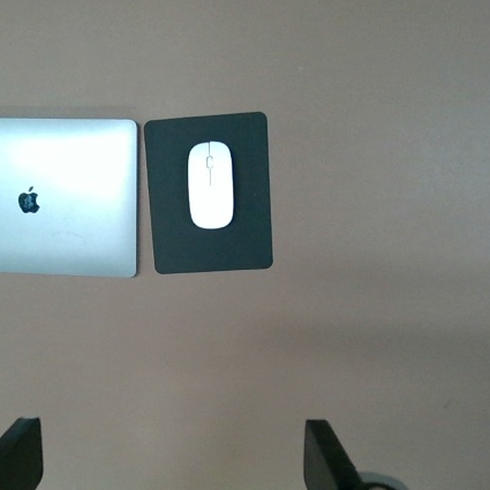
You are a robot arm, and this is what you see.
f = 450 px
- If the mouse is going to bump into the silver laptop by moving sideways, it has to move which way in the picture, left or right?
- Left
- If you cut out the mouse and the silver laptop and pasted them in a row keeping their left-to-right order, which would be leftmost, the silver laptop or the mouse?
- The silver laptop
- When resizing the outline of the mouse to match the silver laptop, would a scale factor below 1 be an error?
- Yes
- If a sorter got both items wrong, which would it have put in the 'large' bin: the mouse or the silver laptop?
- The mouse
